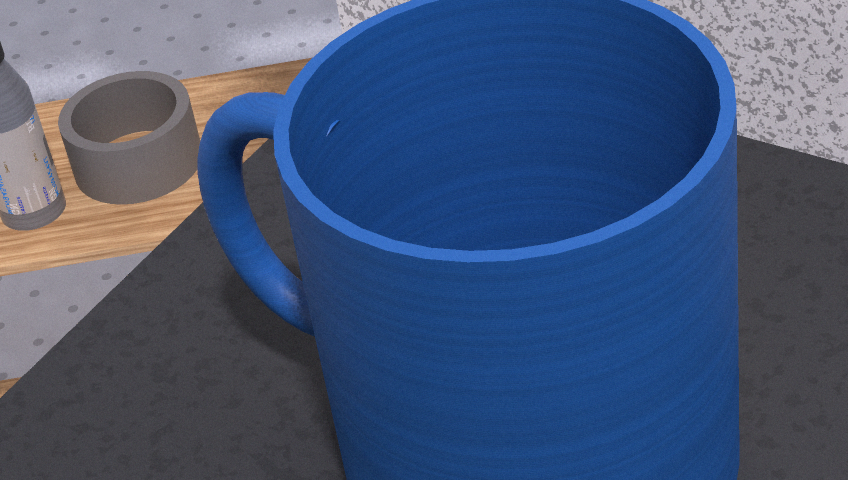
**Question:** I need the depth offset of point x=47, y=3 relative to the mug near x=505, y=172, please. Use a full sentence.
**Answer:** Subtracting the depth of the mug near x=505, y=172 from that of point x=47, y=3 gives 1.622 m.

**Question:** I need the depth offset of point x=10, y=256 relative to point x=702, y=194, please. Use a full sentence.
**Answer:** Subtracting the depth of point x=702, y=194 from that of point x=10, y=256 gives 0.914 m.

**Question:** I need the depth offset of point x=364, y=10 relative to point x=719, y=7, please. Use a full sentence.
**Answer:** Subtracting the depth of point x=719, y=7 from that of point x=364, y=10 gives 0.076 m.

**Question:** So how far away from us is point x=332, y=468 in this picture? Use a full sentence.
**Answer:** From the lens, point x=332, y=468 is about 0.413 m away.

**Question:** Give the 3D distance separating point x=47, y=3 and the mug near x=505, y=172. Use a full sentence.
**Answer:** Measured in 3D, the distance from point x=47, y=3 to the mug near x=505, y=172 is 1.701 m.

**Question:** How far from point x=332, y=468 is point x=10, y=256? Use a full sentence.
**Answer:** The straight-line distance between point x=10, y=256 and point x=332, y=468 is 0.866 m.

